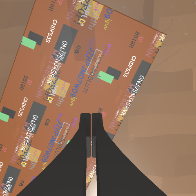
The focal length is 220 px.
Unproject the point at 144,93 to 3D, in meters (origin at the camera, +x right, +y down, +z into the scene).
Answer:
(0.051, -0.005, 0.245)

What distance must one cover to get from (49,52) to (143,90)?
0.372 feet

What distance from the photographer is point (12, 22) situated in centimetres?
22.3

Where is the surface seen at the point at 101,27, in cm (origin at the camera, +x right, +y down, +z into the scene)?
(0.3, -5.7, 17.9)

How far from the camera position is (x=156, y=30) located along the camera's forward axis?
18.0 centimetres

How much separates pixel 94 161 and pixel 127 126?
0.065 m

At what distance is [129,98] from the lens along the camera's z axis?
195 mm

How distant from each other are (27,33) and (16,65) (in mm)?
29

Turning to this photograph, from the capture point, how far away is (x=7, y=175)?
213 millimetres

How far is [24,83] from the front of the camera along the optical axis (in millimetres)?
190

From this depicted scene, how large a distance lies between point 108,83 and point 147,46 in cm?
4.4

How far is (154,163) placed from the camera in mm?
269

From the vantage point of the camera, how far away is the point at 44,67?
0.186m

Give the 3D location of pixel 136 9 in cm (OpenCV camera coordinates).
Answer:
(3.8, -8.9, 22.2)

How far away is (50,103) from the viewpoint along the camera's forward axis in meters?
0.195

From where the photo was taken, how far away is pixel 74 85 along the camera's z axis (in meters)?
0.191
